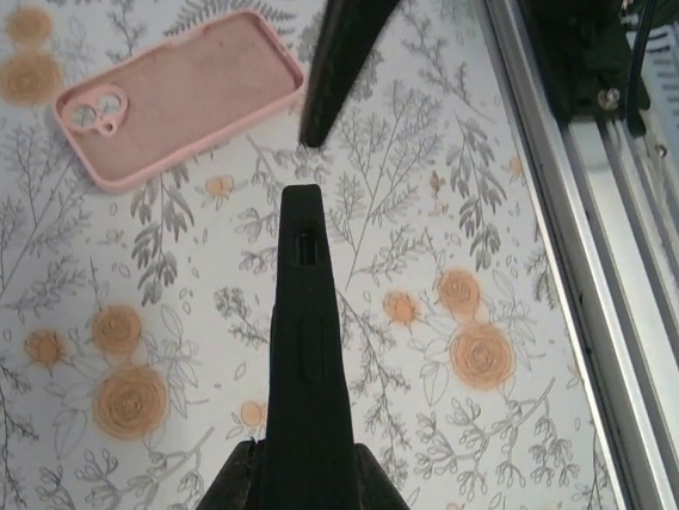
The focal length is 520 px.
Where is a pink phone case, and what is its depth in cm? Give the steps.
Pixel: (190, 92)
Opposite edges: (76, 150), (282, 45)
Size in the image = √((282 − 76)² + (150 − 45)²) = 231 px
Physical size ≈ 15.3 cm
Distance = focal length × physical size ÷ size in the image = 520 × 15.3 ÷ 231 = 34.4 cm
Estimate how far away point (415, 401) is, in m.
0.295
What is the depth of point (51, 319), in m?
0.285
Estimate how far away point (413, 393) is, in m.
0.296
